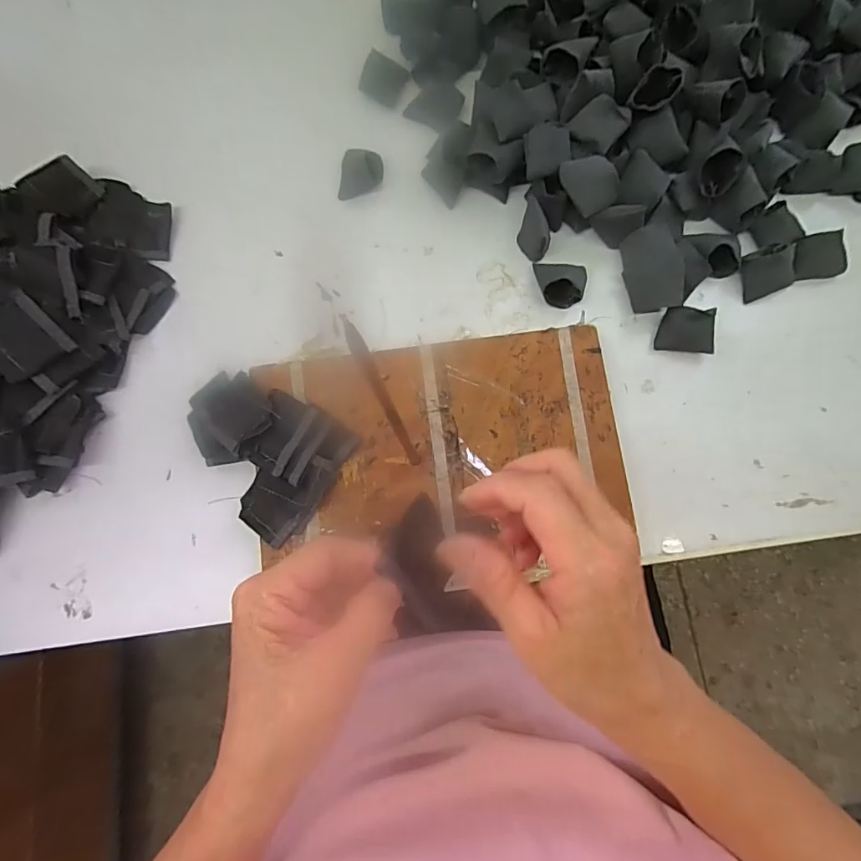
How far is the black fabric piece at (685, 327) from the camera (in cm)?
36.7
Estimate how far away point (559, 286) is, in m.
0.358
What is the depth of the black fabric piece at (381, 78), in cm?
41.4
